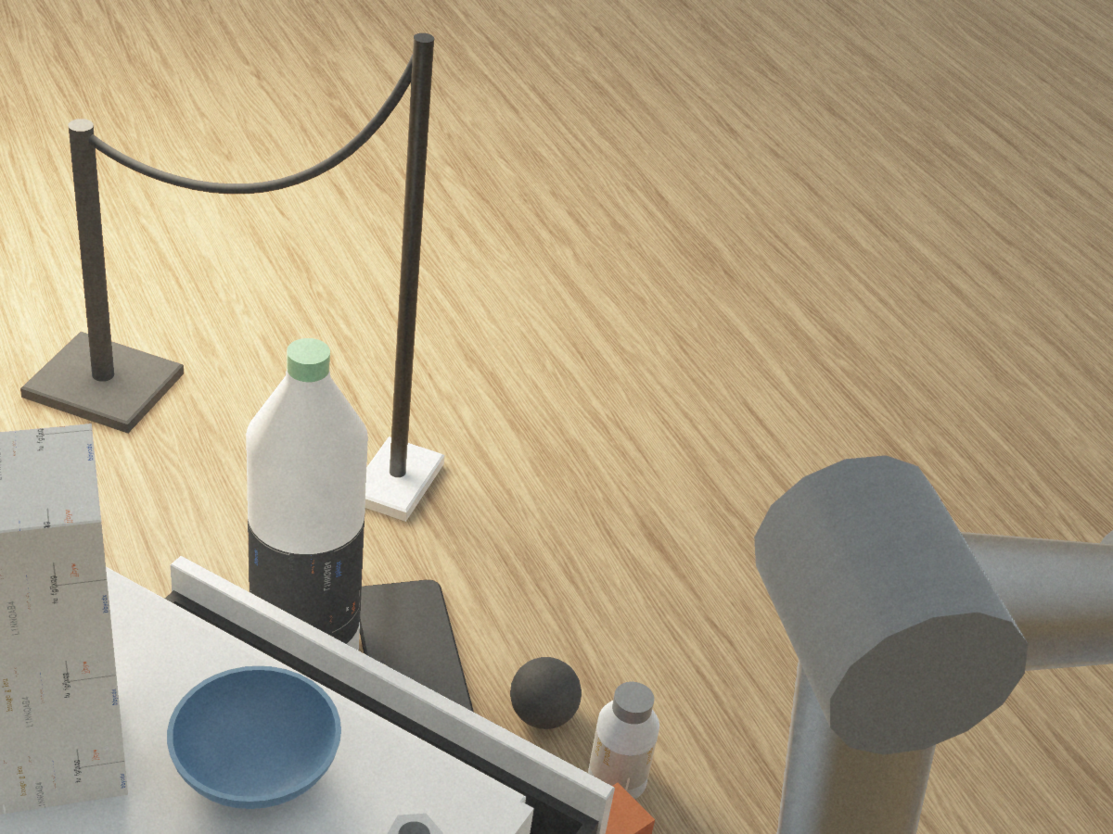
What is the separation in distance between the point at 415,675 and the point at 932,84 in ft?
4.29

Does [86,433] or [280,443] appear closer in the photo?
[86,433]

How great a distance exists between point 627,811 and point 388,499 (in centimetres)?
40.0

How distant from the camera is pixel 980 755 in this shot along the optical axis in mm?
1320

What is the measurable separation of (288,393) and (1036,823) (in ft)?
2.20

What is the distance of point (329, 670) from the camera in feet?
3.79

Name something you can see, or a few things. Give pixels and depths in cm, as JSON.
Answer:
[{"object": "phone", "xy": [414, 636], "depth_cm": 134.2}, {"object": "ball", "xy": [545, 692], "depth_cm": 125.6}]

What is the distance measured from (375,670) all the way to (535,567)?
12.67 inches

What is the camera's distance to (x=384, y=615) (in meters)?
1.36

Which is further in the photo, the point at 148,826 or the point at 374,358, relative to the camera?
the point at 374,358

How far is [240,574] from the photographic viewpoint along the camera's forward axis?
1.39 meters

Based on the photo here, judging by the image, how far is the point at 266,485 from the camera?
3.814ft

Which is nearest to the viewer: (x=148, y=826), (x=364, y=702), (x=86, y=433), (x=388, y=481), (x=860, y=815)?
(x=860, y=815)

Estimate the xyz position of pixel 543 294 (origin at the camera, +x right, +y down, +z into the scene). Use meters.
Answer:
(-0.015, -0.133, 1.753)

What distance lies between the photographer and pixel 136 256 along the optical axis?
67.96 inches

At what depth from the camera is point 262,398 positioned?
1569 millimetres

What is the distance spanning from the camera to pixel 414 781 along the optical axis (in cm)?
87.1

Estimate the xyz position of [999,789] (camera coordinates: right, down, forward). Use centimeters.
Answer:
(35.4, 29.9, 129.5)
